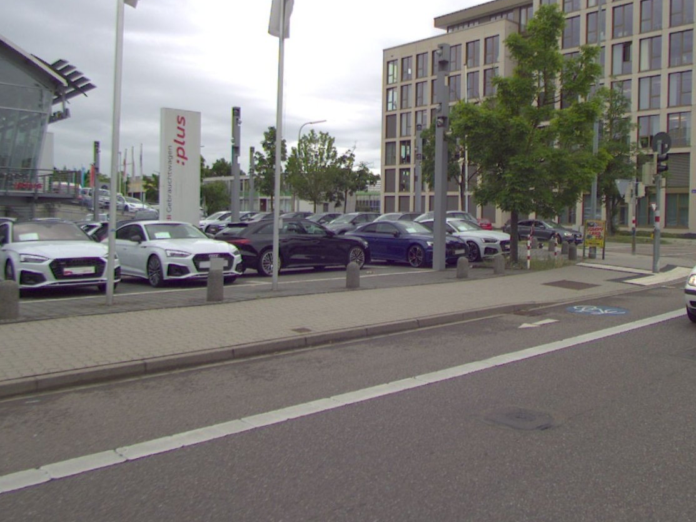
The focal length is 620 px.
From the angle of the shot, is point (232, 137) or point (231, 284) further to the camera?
point (232, 137)

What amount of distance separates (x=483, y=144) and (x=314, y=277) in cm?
615

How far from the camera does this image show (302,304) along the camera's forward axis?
9632mm

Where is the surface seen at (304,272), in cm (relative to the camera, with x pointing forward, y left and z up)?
(1691, 116, -29)

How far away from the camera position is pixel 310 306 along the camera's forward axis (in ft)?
31.3

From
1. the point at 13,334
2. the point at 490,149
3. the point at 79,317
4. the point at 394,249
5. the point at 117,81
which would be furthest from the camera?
the point at 394,249

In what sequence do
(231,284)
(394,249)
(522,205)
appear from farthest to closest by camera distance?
(394,249) > (522,205) > (231,284)

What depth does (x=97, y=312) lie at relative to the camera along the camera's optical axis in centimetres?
865

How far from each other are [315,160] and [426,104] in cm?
3944

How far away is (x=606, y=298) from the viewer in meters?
11.6

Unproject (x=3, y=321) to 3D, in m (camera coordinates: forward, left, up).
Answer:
(7.83, 4.27, -0.72)

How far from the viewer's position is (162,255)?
12.5m

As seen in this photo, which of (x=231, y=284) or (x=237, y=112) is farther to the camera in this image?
(x=237, y=112)

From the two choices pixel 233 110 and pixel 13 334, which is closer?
pixel 13 334

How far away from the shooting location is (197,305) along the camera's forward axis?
9397 millimetres

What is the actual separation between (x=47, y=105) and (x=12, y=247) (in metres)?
16.8

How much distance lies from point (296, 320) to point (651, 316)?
547 cm

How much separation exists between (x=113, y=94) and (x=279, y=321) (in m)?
4.23

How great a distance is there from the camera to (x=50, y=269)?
10755 millimetres

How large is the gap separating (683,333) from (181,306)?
702 cm

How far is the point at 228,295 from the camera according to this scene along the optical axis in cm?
1062

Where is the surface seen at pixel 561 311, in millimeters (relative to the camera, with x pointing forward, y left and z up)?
(10117, -3467, -791)

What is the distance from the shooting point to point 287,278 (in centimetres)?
1481
